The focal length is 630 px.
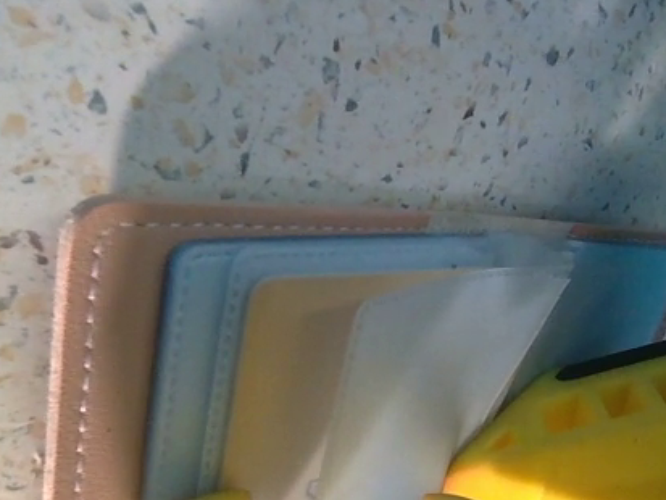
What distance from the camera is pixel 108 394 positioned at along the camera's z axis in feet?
0.252

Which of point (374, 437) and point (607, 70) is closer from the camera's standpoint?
point (374, 437)

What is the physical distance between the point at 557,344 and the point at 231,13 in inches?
3.96

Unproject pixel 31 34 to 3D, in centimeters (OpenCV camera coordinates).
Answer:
(-3.2, -2.2, 6.7)

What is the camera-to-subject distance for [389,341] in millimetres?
103

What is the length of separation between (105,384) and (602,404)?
3.93 inches

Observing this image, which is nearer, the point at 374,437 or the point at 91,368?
the point at 91,368

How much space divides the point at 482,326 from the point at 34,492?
79 mm

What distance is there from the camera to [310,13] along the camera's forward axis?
8.6 cm

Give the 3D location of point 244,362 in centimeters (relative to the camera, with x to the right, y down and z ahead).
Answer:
(-1.2, 1.5, 8.6)

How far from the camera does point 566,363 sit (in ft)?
0.480

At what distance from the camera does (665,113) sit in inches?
5.93

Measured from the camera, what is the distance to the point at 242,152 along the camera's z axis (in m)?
0.086

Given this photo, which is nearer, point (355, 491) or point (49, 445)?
point (49, 445)

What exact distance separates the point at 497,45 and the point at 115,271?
74 millimetres

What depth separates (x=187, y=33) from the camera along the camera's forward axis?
0.077m

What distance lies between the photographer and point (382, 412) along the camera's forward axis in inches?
4.22

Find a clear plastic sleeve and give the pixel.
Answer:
(432, 378)
